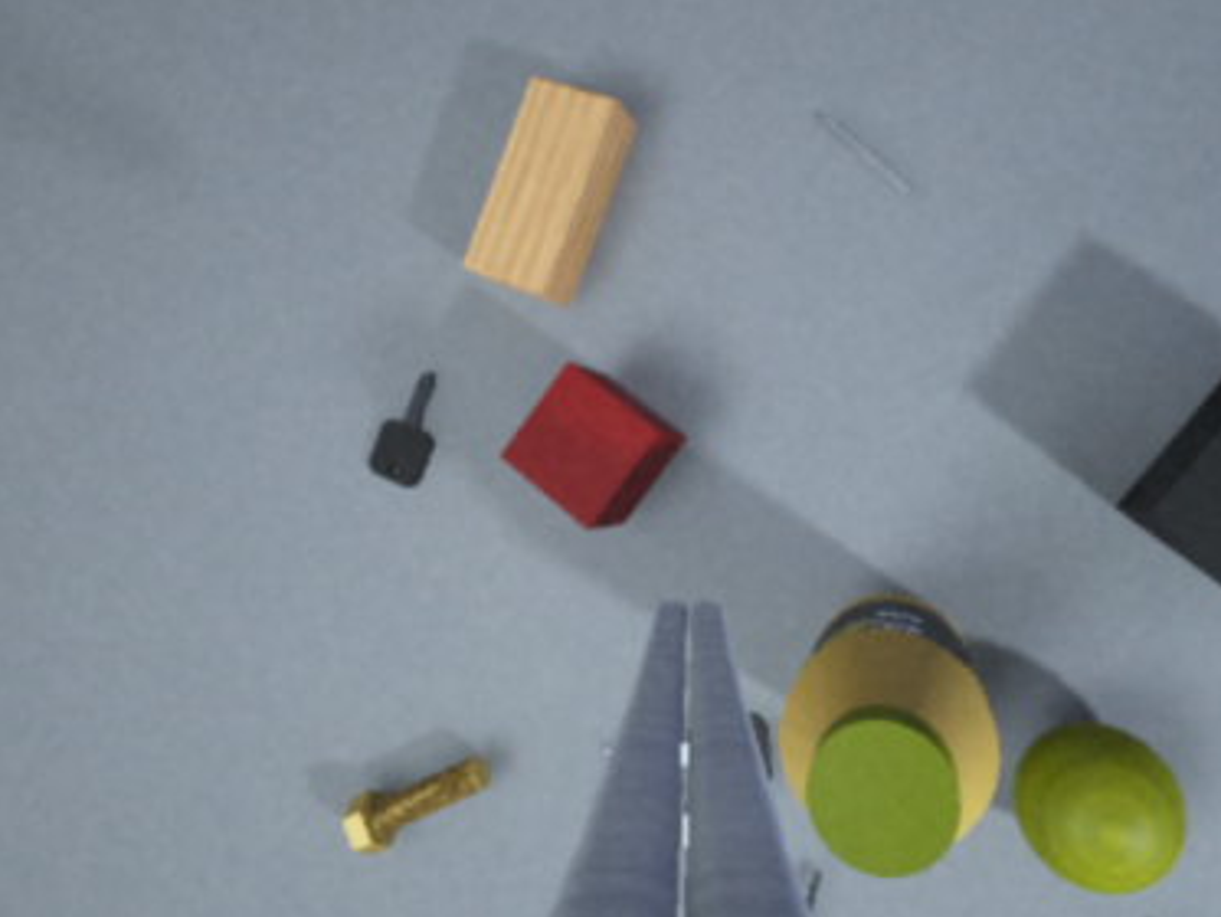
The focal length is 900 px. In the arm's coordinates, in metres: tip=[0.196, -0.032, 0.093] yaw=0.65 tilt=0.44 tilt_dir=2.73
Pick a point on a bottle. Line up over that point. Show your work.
Bottle: pixel (882, 748)
Going straight down, the gripper lands at: (790, 563)
Offset right in the image ≈ 0.033 m
Offset up in the image ≈ -0.024 m
Image right, in the arm's axes = (cos(yaw), sin(yaw)) = (cos(0.65), sin(0.65)) = (0.796, 0.605)
Image up, in the arm's axes = (-sin(yaw), cos(yaw)) = (-0.605, 0.796)
Move = offset right × image right + offset up × image up = 0.033 × (0.796, 0.605) + (-0.024) × (-0.605, 0.796) = (0.041, 0.001) m
Target = tip + move = (0.196, -0.032) + (0.041, 0.001) = (0.237, -0.031) m
Length of the move = √(0.041² + 0.001²) = 0.041 m
Lined up already (within 0.02 m)? 0.041 ≥ 0.02, so no
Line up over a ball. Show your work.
Ball: pixel (1101, 807)
Going straight down, the gripper lands at: (790, 563)
Offset right in the image ≈ 0.087 m
Offset up in the image ≈ -0.055 m
Image right, in the arm's axes = (cos(yaw), sin(yaw)) = (cos(0.65), sin(0.65)) = (0.796, 0.605)
Image up, in the arm's axes = (-sin(yaw), cos(yaw)) = (-0.605, 0.796)
Move = offset right × image right + offset up × image up = 0.087 × (0.796, 0.605) + (-0.055) × (-0.605, 0.796) = (0.103, 0.009) m
Target = tip + move = (0.196, -0.032) + (0.103, 0.009) = (0.299, -0.023) m
Length of the move = √(0.103² + 0.009²) = 0.103 m
Lined up already (within 0.02 m)? 0.103 ≥ 0.02, so no
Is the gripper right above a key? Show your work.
Key: pixel (407, 440)
Going straight down, the gripper lands at: (790, 563)
Offset right in the image ≈ -0.145 m
Offset up in the image ≈ 0.040 m
Image right, in the arm's axes = (cos(yaw), sin(yaw)) = (cos(0.65), sin(0.65)) = (0.796, 0.605)
Image up, in the arm's axes = (-sin(yaw), cos(yaw)) = (-0.605, 0.796)
Move = offset right × image right + offset up × image up = -0.145 × (0.796, 0.605) + 0.040 × (-0.605, 0.796) = (-0.140, -0.056) m
Target = tip + move = (0.196, -0.032) + (-0.140, -0.056) = (0.056, -0.088) m
Length of the move = √((-0.140)² + (-0.056)²) = 0.151 m
Lined up (within 0.02 m)? 0.151 ≥ 0.02, so no
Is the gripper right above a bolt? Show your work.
Bolt: pixel (410, 804)
Going straight down, the gripper lands at: (790, 563)
Offset right in the image ≈ -0.130 m
Offset up in the image ≈ -0.088 m
Image right, in the arm's axes = (cos(yaw), sin(yaw)) = (cos(0.65), sin(0.65)) = (0.796, 0.605)
Image up, in the arm's axes = (-sin(yaw), cos(yaw)) = (-0.605, 0.796)
Move = offset right × image right + offset up × image up = -0.130 × (0.796, 0.605) + (-0.088) × (-0.605, 0.796) = (-0.050, -0.149) m
Target = tip + move = (0.196, -0.032) + (-0.050, -0.149) = (0.146, -0.181) m
Length of the move = √((-0.050)² + (-0.149)²) = 0.157 m
Lined up (within 0.02 m)? 0.157 ≥ 0.02, so no
